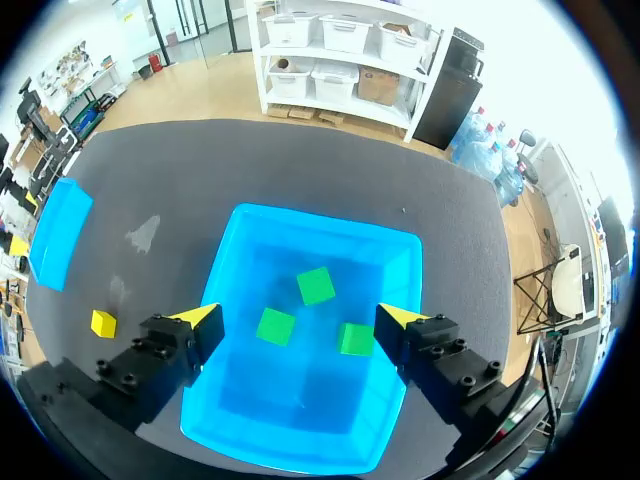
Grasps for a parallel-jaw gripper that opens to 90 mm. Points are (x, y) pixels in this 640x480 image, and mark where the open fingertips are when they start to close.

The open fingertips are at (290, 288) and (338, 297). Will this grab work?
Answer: Yes

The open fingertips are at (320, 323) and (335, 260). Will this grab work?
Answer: No

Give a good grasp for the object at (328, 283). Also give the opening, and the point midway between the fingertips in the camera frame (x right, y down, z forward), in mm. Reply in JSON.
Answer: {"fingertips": [[290, 296], [339, 281]], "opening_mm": 51, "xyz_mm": [8, 56, 207]}

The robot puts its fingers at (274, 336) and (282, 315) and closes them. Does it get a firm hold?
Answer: No

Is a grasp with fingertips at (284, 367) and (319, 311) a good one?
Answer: No

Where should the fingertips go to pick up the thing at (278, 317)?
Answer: [[255, 317], [304, 334]]

